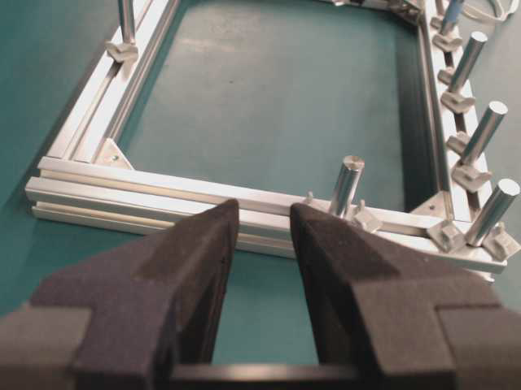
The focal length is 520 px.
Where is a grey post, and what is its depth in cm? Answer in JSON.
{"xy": [505, 191], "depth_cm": 27.9}
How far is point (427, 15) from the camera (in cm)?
50.1
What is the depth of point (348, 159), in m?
0.290
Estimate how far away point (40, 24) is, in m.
0.485
